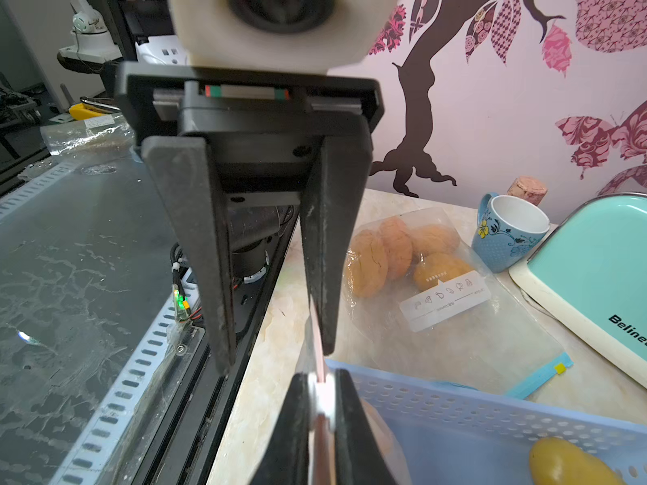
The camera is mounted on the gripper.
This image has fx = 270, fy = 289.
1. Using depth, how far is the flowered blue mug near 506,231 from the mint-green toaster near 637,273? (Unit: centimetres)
13.4 cm
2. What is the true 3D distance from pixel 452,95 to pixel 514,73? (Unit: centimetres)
9.8 cm
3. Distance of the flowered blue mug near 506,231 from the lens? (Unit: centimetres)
38.8 cm
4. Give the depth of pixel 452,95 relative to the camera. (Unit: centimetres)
49.6 cm
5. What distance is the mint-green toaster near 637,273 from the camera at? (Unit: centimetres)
31.7 cm
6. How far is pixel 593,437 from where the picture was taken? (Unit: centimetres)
26.2 cm
